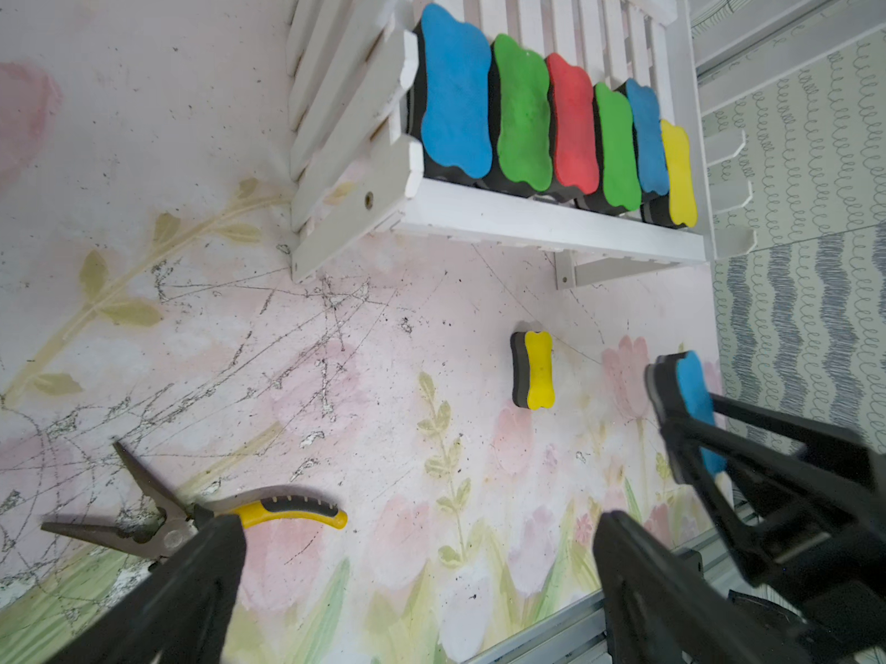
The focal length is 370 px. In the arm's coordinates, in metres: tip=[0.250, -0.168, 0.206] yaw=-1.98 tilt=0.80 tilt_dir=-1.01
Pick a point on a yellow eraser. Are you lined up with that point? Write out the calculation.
Yellow eraser: pixel (537, 372)
Spot straight below the gripper: (280, 444)
Offset right in the image ≈ 0.229 m
Offset up in the image ≈ 0.050 m
Image right, in the arm's axes = (cos(yaw), sin(yaw)) = (cos(-1.98), sin(-1.98)) = (-0.398, -0.917)
Image up, in the arm's axes = (-sin(yaw), cos(yaw)) = (0.917, -0.398)
Move = offset right × image right + offset up × image up = 0.229 × (-0.398, -0.917) + 0.050 × (0.917, -0.398) = (-0.045, -0.230) m
Goal = tip + move = (0.250, -0.168) + (-0.045, -0.230) = (0.205, -0.398) m
Distance to move = √((-0.045)² + (-0.230)²) = 0.234 m
Lined up (within 0.02 m)? 0.234 ≥ 0.02, so no
